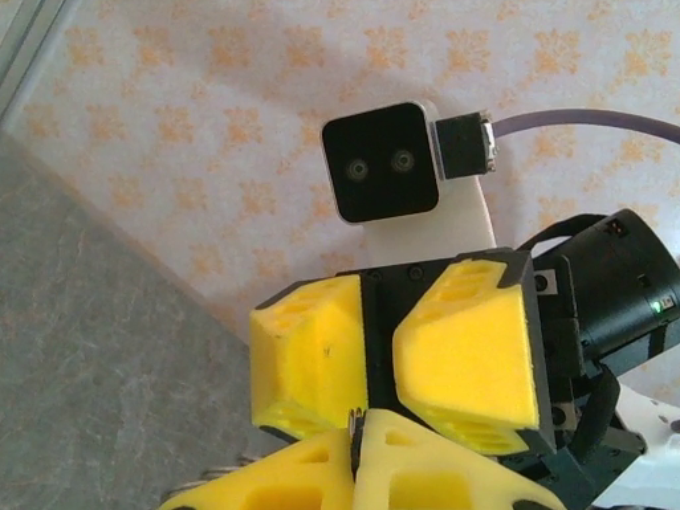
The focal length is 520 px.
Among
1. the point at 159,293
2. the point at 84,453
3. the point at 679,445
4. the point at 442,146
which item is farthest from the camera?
the point at 159,293

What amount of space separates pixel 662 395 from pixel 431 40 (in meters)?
0.559

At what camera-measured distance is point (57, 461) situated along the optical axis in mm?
448

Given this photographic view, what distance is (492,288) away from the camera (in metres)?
0.128

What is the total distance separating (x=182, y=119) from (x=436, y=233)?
0.547 meters

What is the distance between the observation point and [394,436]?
83 millimetres

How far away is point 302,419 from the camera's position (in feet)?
0.447

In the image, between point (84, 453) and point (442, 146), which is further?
point (84, 453)

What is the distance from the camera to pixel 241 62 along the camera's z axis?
62.6 cm

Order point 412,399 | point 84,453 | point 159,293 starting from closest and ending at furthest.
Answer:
point 412,399, point 84,453, point 159,293

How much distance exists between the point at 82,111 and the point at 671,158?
72.7cm

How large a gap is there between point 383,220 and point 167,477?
0.419 m

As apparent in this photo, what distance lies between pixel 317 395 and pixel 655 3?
1.942 ft

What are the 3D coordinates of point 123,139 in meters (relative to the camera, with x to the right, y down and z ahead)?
(-0.286, -0.153, 0.692)

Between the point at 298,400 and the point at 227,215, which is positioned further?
the point at 227,215

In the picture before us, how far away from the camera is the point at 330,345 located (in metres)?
0.147

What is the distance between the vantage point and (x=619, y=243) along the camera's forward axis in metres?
0.236

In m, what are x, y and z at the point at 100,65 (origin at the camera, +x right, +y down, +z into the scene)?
(-0.303, -0.240, 0.657)

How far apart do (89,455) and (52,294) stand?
184 mm

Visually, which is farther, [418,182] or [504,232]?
[504,232]

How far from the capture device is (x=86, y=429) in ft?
1.589

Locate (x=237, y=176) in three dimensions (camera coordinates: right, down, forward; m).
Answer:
(-0.133, -0.102, 0.683)

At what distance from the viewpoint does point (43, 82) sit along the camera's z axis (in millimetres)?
679
